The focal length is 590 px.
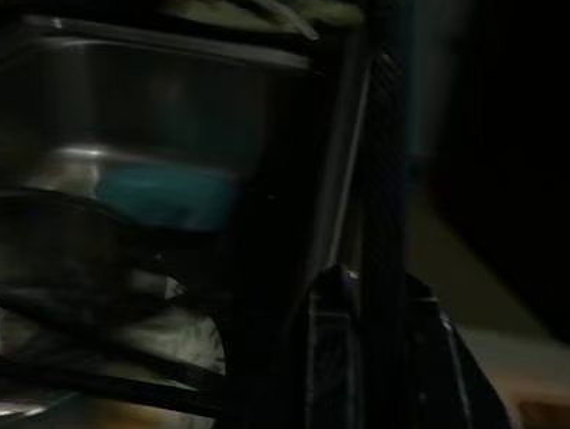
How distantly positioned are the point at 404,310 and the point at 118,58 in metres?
0.690

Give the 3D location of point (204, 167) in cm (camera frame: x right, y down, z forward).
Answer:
(-10.3, -6.1, 75.3)

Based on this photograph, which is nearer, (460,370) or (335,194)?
(460,370)

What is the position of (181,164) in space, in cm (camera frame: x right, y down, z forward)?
(-13.3, -6.5, 75.8)

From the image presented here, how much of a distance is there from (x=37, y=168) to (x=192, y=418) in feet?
1.650

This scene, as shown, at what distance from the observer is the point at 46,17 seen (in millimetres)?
693

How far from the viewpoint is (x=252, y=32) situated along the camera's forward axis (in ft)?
2.521

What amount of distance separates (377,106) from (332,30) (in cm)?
76.3

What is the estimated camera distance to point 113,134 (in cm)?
74.5

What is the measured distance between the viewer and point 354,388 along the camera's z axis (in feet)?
0.236

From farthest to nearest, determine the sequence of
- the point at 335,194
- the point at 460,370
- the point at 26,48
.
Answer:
the point at 26,48 > the point at 335,194 > the point at 460,370

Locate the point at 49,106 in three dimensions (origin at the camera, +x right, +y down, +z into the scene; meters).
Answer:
(-0.279, -0.128, 0.701)

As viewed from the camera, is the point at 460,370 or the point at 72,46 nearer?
the point at 460,370

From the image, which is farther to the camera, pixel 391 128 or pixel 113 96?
pixel 113 96

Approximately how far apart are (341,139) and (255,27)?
31.9cm

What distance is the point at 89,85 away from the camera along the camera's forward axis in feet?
2.346

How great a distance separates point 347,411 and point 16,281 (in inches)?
10.42

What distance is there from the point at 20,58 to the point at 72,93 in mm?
77

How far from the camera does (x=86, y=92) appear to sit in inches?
28.27

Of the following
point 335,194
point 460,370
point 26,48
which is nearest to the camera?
point 460,370

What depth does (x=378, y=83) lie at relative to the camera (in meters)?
0.075

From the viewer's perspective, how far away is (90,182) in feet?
2.336

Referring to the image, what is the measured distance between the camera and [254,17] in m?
0.799
